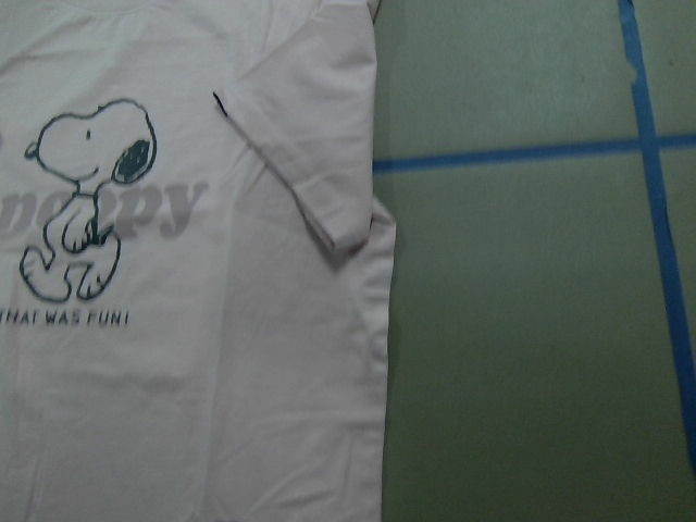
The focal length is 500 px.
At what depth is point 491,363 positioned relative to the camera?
302mm

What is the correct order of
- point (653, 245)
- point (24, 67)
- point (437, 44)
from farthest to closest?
1. point (24, 67)
2. point (437, 44)
3. point (653, 245)

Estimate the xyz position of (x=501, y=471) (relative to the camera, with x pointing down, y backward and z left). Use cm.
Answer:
(12.1, -28.6, -8.7)

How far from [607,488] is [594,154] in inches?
7.81

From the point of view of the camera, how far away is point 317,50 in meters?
0.385

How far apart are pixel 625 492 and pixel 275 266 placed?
0.806 feet

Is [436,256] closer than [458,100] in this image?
Yes

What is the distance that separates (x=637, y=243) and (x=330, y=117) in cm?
21.9

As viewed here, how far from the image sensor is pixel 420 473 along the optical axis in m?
0.295

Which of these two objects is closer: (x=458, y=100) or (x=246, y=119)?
(x=458, y=100)

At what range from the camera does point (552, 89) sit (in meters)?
0.338

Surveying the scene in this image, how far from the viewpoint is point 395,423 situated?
305 millimetres

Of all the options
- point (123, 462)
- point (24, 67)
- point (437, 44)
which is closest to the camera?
point (123, 462)

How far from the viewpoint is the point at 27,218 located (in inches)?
15.75

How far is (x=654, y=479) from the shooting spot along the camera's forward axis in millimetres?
270

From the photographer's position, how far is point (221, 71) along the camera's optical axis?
400mm

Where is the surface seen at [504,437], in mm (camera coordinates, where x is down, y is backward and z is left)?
(103, -291, -89)

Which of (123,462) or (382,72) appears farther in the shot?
(382,72)

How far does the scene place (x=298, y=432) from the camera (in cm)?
31.5

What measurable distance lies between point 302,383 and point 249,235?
0.110m

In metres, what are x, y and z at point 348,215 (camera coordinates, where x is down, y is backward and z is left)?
(-0.030, -0.345, 0.001)

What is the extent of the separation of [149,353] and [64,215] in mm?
138

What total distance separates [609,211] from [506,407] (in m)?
0.136
